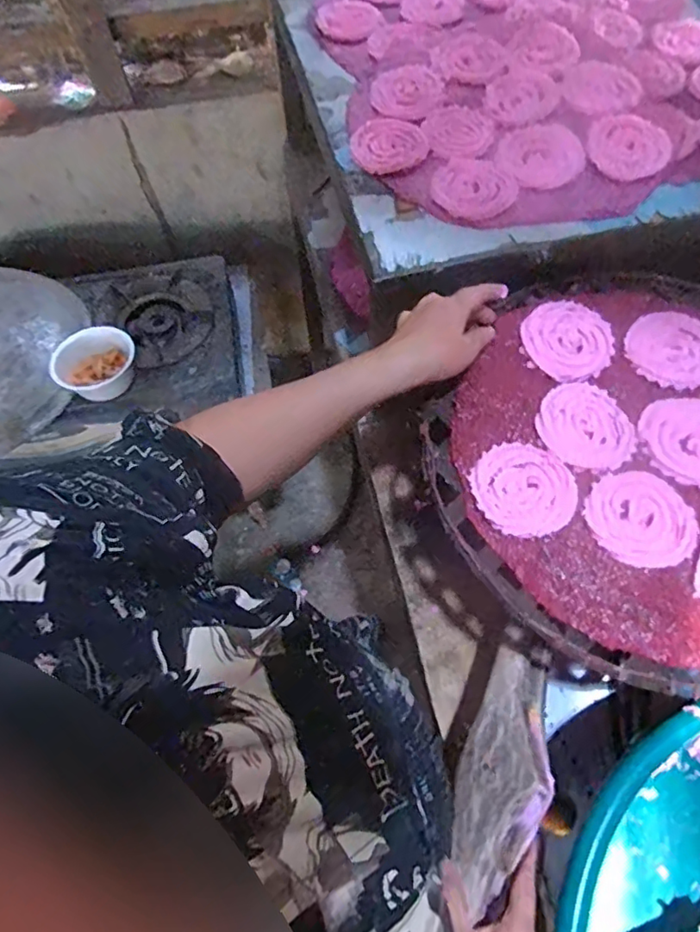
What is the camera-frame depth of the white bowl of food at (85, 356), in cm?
98.3
